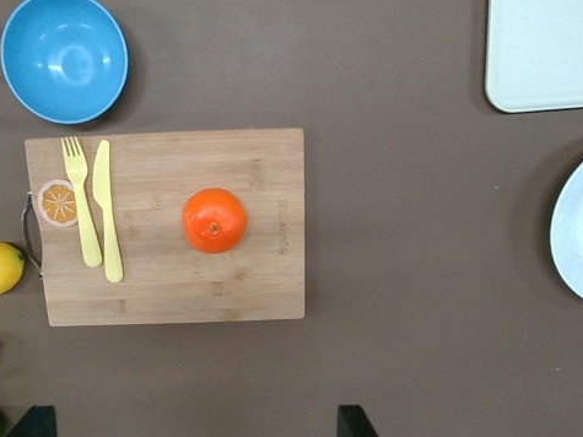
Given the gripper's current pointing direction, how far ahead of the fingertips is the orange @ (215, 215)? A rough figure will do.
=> The orange @ (215, 215) is 36cm ahead.
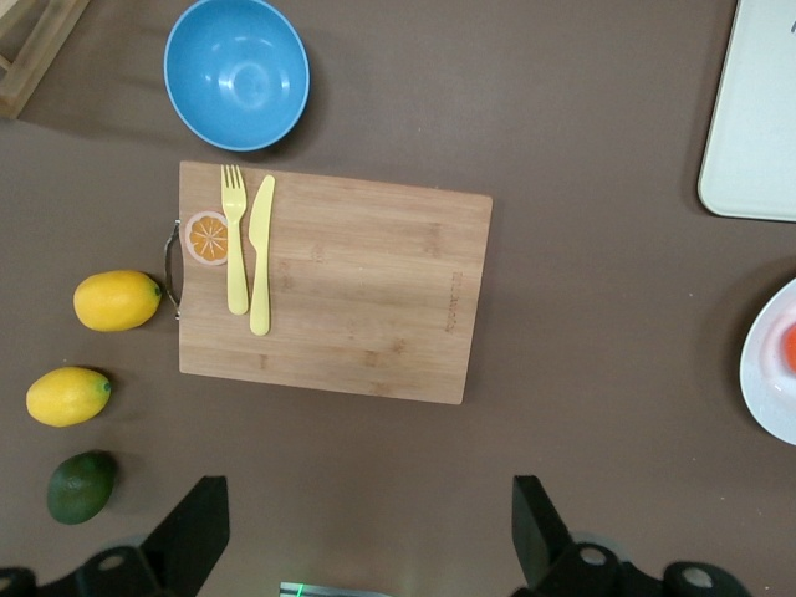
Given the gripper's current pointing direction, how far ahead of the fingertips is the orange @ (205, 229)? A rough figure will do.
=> The orange @ (205, 229) is 36cm ahead.
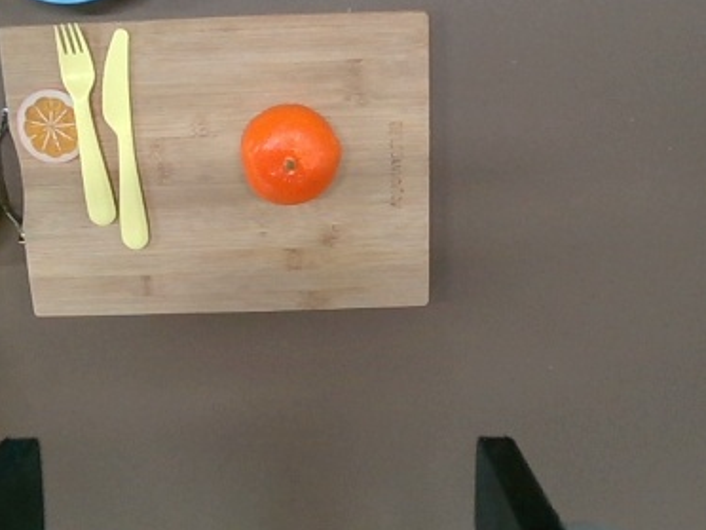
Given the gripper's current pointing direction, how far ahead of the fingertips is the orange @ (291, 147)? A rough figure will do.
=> The orange @ (291, 147) is 36cm ahead.
